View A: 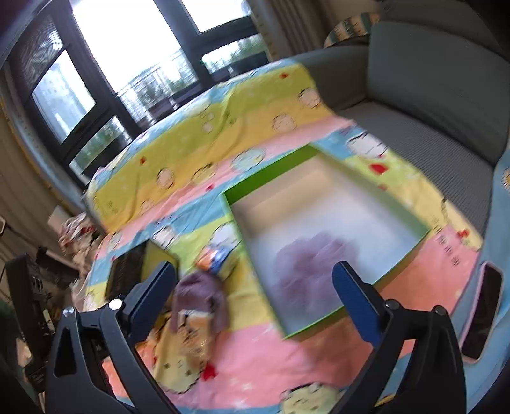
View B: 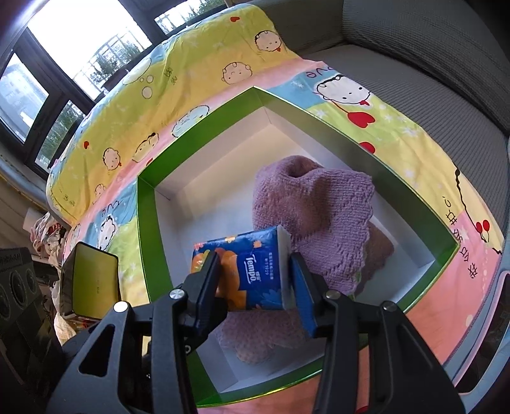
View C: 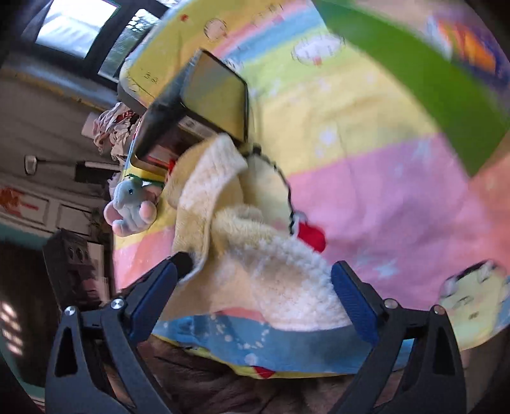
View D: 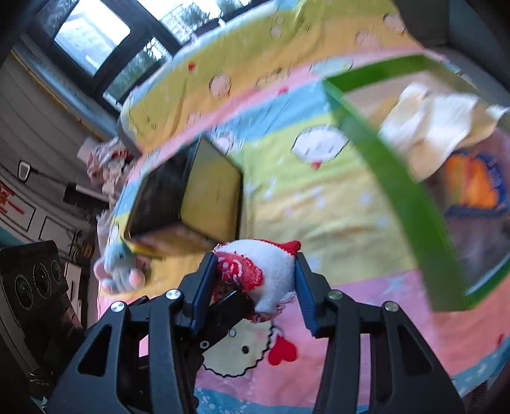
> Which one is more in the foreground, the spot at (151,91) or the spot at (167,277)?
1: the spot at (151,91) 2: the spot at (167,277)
2
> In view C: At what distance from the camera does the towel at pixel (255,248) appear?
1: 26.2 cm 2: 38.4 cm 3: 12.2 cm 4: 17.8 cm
3
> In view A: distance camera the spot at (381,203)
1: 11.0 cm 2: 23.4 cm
2
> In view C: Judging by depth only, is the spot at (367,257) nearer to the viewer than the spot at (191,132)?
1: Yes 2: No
1
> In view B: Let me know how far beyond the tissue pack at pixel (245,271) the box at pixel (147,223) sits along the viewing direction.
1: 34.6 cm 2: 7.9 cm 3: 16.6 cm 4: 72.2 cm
2
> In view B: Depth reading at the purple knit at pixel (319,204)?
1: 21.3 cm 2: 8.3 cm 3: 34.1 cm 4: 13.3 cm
4
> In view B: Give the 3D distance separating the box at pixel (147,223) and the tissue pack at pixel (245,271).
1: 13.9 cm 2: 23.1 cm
1
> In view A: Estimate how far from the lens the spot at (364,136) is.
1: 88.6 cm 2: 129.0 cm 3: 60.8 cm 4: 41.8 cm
4
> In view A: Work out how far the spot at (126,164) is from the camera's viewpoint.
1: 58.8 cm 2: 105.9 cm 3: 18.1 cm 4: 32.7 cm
1
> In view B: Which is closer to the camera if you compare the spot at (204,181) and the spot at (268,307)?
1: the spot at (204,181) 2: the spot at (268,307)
2
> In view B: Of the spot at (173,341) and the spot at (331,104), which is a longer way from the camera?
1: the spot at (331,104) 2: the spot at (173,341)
1
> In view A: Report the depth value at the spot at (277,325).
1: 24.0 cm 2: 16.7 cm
2
